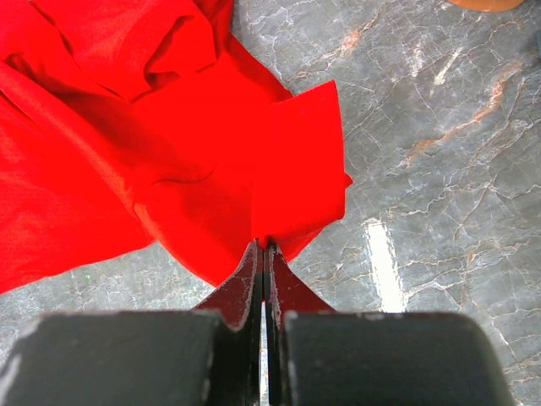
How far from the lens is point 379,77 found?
0.830ft

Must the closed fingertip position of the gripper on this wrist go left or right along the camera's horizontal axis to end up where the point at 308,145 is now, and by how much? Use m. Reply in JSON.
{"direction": "right", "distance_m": 0.020}

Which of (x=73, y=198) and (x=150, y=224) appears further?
(x=73, y=198)

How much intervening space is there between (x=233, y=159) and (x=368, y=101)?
0.377ft

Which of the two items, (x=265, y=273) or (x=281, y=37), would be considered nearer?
(x=265, y=273)

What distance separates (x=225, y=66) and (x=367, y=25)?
11.5 cm

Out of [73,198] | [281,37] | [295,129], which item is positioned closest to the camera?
[295,129]

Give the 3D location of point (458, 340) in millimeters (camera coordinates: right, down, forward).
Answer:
(19, 13, 32)

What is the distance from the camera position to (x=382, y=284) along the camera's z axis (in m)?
0.253

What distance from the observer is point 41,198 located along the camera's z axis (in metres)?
0.304

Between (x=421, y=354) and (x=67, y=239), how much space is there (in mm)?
340

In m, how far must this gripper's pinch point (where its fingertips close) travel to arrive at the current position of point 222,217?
0.119

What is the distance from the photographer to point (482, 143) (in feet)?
0.780

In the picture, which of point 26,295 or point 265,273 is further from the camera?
point 26,295

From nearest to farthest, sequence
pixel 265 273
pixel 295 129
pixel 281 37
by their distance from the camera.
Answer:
1. pixel 265 273
2. pixel 295 129
3. pixel 281 37

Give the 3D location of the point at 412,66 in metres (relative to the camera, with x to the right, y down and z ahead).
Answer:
(0.109, -0.104, 0.248)

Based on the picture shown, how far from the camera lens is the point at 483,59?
0.237 m

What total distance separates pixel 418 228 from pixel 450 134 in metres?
0.074

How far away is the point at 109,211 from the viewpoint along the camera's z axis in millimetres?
293

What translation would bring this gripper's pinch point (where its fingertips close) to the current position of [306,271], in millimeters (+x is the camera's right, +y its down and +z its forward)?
(32, 33, 116)

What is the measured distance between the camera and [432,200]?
0.804 ft

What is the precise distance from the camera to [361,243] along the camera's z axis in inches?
10.08

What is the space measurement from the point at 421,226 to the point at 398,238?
0.019 meters

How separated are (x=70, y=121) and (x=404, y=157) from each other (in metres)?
0.268

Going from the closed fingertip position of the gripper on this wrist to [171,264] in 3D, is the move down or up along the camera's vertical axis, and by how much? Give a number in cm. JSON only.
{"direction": "down", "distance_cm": 3.2}

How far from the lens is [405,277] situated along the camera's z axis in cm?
24.9

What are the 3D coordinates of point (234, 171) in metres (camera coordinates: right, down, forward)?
(-0.028, -0.027, 0.271)
